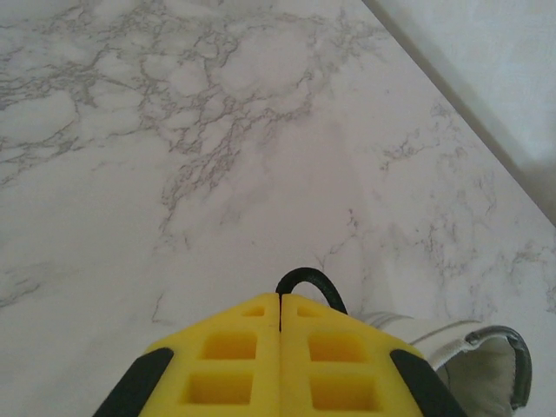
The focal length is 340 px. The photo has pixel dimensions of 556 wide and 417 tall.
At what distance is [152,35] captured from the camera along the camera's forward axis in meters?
0.234

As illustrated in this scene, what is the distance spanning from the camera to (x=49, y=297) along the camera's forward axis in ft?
0.479

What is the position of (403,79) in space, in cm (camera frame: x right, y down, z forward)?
(14.6, -14.7, 38.8)

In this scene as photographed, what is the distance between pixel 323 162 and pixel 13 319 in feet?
0.683

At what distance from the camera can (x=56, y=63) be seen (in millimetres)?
191

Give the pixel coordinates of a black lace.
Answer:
(304, 273)

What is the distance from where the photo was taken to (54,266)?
15.1 cm

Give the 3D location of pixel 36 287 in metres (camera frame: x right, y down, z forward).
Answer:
(-0.104, 0.034, 0.145)

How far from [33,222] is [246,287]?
10.8cm

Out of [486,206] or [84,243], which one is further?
[486,206]

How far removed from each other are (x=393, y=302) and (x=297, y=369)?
0.668 ft

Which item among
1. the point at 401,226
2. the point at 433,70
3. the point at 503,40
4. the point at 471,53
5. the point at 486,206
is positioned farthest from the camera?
the point at 433,70

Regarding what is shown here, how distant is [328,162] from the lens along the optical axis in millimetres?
268

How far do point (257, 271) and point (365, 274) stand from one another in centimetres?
8.4

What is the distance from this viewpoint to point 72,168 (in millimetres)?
172

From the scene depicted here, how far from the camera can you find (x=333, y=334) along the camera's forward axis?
0.231 feet

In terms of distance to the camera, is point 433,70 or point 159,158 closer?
point 159,158

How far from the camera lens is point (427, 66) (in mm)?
460
